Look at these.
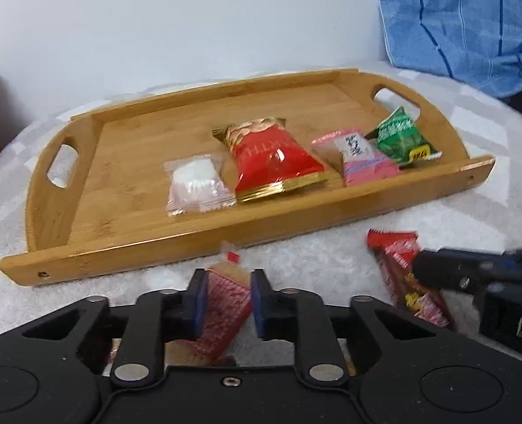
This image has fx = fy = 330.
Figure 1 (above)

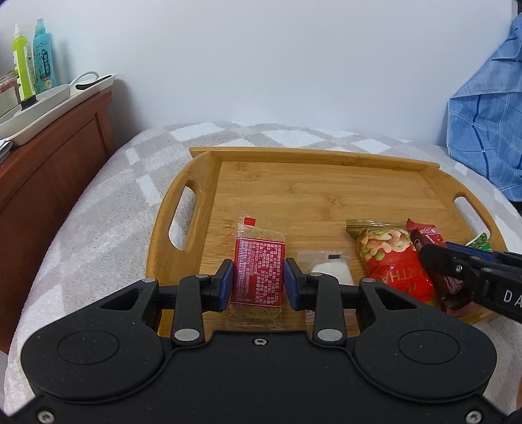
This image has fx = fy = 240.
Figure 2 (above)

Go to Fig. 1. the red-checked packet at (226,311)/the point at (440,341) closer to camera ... the point at (440,341)
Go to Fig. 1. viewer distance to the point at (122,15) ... 47 cm
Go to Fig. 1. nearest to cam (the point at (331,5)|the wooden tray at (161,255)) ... the wooden tray at (161,255)
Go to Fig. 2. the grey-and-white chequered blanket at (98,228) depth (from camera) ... 24 cm
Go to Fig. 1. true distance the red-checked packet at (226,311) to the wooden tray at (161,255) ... 7 cm
